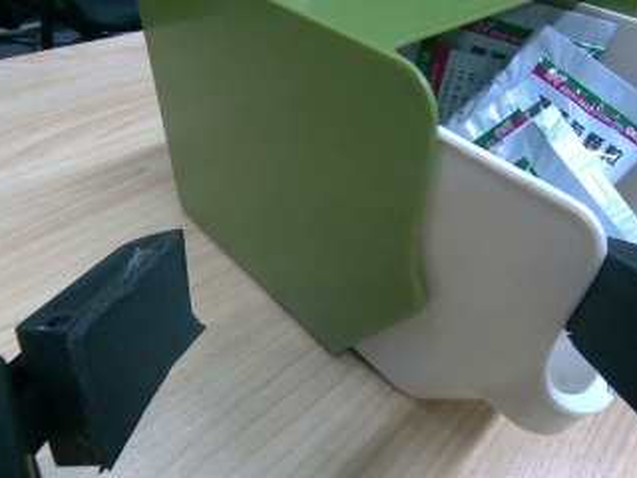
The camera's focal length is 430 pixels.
The point at (120, 104) closer than the point at (56, 210)? Reply YES or NO.
NO.
Along the viewing direction, how far away is the point at (34, 140) in cm? Leave out the unit.
28
Between the point at (546, 265) and the point at (594, 245), what's the distance in cm? Leave out the unit.
1
